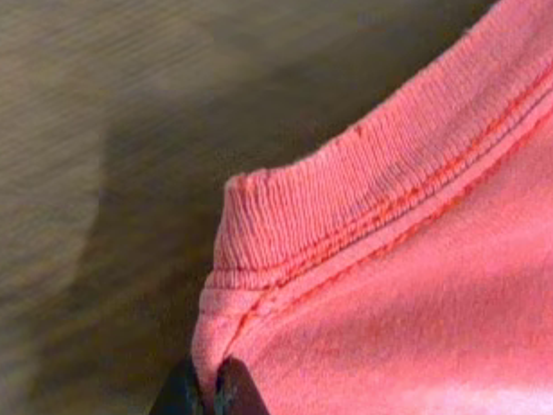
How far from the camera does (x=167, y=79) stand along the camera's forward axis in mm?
108

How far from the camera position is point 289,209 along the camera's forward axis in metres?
0.108

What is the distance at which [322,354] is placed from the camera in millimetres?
107

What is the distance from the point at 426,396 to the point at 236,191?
0.051 m

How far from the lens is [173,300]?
10.6cm

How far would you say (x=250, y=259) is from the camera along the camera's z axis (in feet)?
0.345

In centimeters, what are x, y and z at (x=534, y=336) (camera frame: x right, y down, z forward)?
(4.8, 2.4, 11.6)

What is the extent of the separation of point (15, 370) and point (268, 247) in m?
0.050

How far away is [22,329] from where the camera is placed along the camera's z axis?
0.328ft

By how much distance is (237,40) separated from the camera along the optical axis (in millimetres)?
111

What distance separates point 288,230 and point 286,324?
0.017 m

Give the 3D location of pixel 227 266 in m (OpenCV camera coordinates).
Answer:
(-0.009, 0.011, 0.105)

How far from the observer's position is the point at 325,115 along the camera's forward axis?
4.51 inches

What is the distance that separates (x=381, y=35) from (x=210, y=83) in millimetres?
36

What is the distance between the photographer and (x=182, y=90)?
10.8 cm

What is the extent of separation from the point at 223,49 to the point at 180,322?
0.052 meters

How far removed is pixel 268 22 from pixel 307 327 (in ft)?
0.191

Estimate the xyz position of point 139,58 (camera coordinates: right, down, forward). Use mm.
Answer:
(-26, -28, 106)
